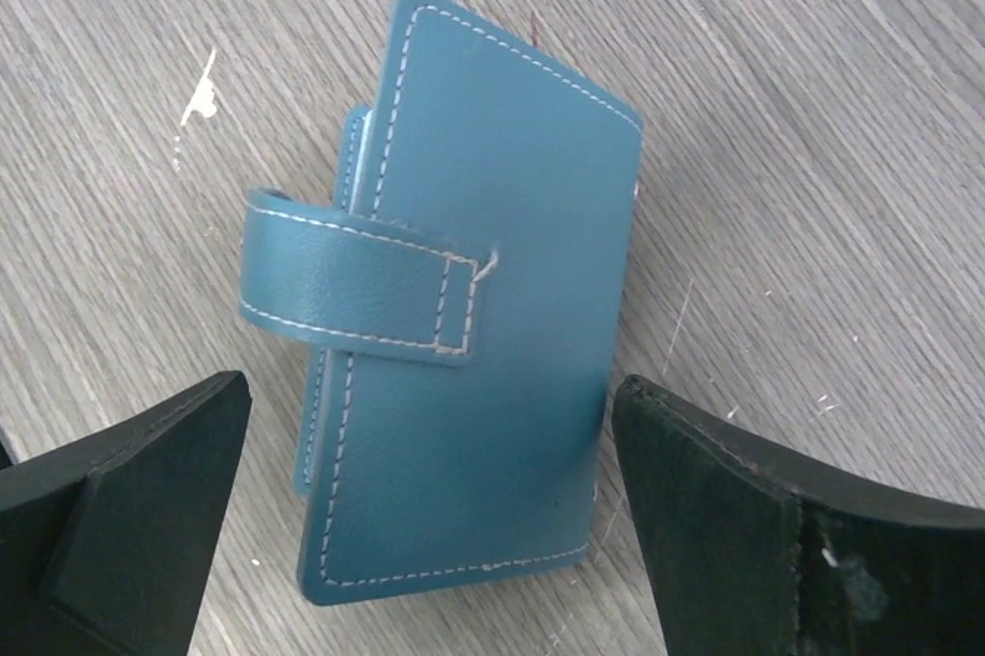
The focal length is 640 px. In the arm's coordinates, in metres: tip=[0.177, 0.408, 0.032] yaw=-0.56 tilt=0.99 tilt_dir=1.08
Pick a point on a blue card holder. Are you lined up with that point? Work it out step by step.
Blue card holder: pixel (498, 393)
Spot straight below the gripper: (424, 389)
Error right in the image ≈ 0.017 m
Error up in the image ≈ -0.001 m
Image right, in the arm's axes = (cos(yaw), sin(yaw)) = (cos(-0.56), sin(-0.56)) = (0.847, -0.531)
Image up, in the arm's axes = (-sin(yaw), cos(yaw)) = (0.531, 0.847)
Move = error right * image right + error up * image up = 0.017 * (0.847, -0.531) + (-0.001) * (0.531, 0.847) = (0.014, -0.010) m
Goal = tip + move = (0.177, 0.408) + (0.014, -0.010) = (0.191, 0.398) m
Length of the move = sqrt(0.014^2 + (-0.010)^2) = 0.017 m
Lined up (within 0.02 m)? 0.017 < 0.02, so yes
